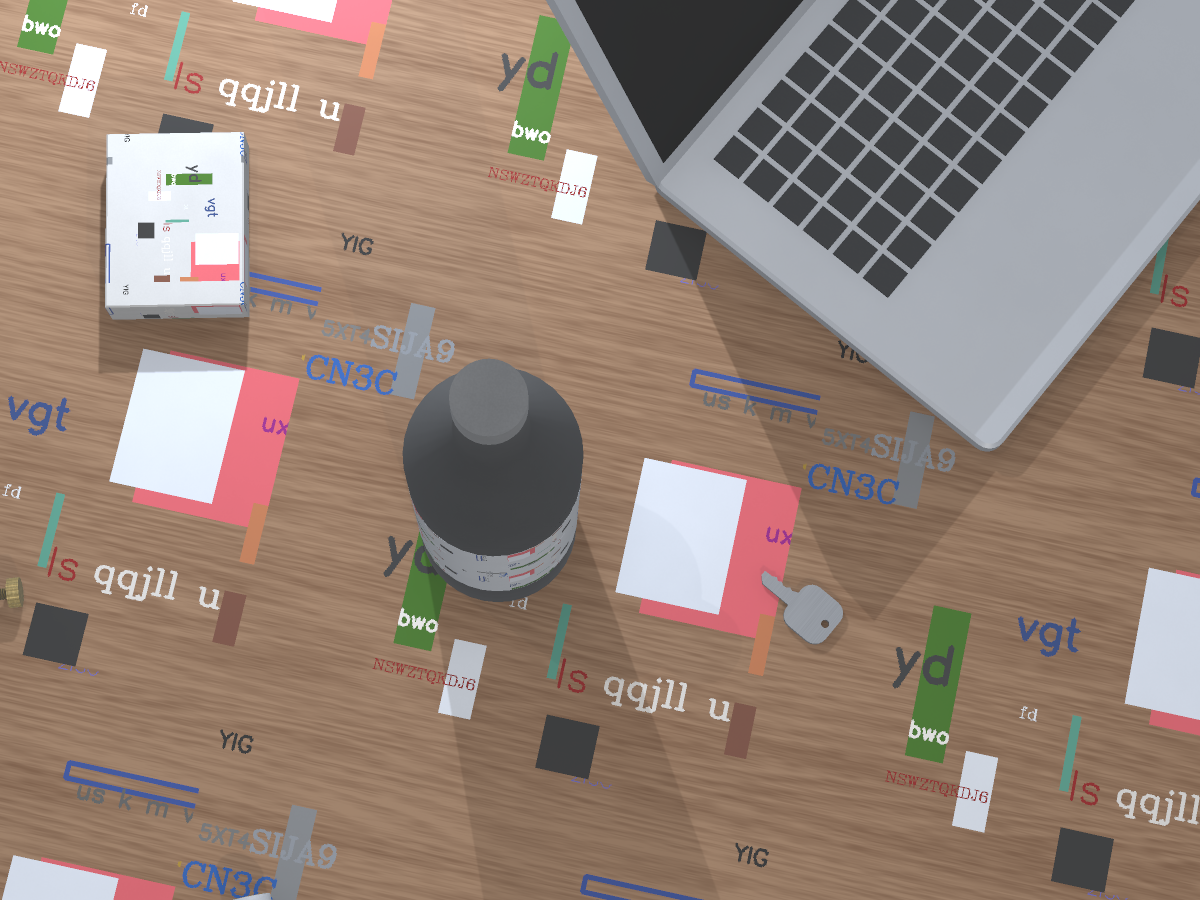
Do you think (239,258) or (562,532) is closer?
(562,532)

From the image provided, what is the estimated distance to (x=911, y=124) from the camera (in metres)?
1.332

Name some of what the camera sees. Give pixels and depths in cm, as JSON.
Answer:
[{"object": "key", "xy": [806, 609], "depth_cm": 129.5}, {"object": "box", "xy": [177, 225], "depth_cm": 129.9}]

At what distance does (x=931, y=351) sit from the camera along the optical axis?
131.1 cm

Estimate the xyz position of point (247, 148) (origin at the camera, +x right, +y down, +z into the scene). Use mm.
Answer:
(-175, -150, 1325)

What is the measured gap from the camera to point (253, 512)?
4.266ft

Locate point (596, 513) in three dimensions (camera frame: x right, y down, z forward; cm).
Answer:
(-0.2, 3.1, 130.4)

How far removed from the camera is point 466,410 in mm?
1005

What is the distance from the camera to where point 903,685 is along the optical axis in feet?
4.240

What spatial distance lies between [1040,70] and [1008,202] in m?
0.071

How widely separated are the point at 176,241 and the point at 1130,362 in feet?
1.556

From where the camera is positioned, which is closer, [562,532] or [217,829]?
[562,532]

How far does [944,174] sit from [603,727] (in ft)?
1.060

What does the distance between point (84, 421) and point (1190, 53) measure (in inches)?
22.92

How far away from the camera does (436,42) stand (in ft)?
4.421

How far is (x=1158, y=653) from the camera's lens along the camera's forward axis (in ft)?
4.259

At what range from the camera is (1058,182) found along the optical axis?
132.9cm
